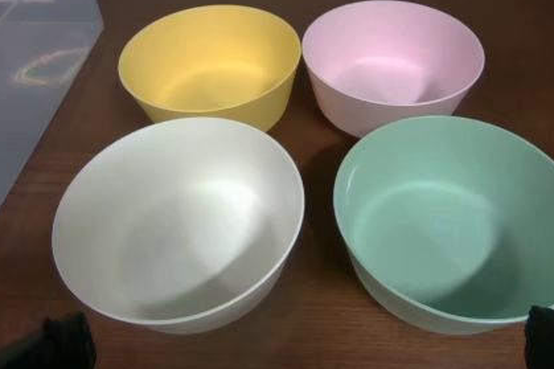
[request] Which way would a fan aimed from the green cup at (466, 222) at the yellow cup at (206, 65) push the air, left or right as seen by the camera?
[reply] left
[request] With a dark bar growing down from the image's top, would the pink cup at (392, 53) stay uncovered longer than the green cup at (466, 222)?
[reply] no
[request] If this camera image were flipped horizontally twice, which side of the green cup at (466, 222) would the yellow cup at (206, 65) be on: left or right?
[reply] left
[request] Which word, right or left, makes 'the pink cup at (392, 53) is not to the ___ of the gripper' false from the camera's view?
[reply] right
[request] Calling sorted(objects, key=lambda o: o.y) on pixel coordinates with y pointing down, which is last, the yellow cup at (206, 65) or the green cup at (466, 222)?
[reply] the green cup
